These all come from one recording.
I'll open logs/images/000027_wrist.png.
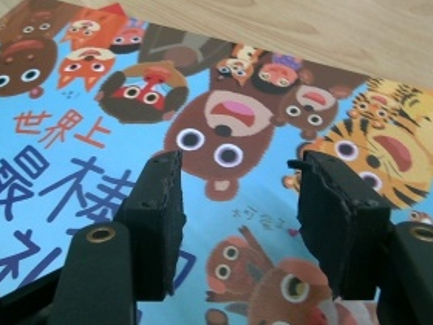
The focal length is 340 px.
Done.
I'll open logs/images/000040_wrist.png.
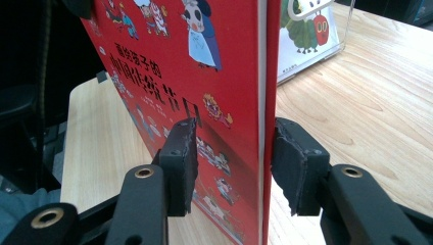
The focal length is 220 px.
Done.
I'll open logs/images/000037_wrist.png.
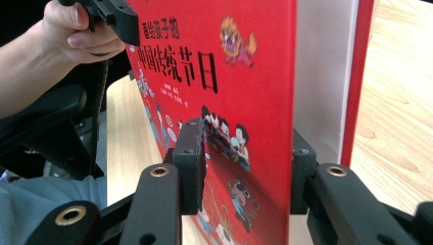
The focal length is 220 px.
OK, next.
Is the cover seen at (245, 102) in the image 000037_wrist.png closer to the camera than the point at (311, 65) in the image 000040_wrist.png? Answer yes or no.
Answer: yes
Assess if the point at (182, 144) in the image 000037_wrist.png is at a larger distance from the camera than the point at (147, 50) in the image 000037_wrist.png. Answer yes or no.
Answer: no
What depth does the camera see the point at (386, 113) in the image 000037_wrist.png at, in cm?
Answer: 27.0
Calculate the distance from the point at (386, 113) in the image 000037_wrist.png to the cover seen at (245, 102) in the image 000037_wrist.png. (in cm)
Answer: 27.6
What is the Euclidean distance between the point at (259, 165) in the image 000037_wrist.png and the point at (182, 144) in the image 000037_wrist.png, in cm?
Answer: 2.7
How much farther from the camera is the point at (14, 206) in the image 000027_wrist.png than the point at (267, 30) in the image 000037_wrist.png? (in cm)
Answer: 7.2
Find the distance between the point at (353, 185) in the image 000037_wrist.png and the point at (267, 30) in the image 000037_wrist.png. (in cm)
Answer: 4.9
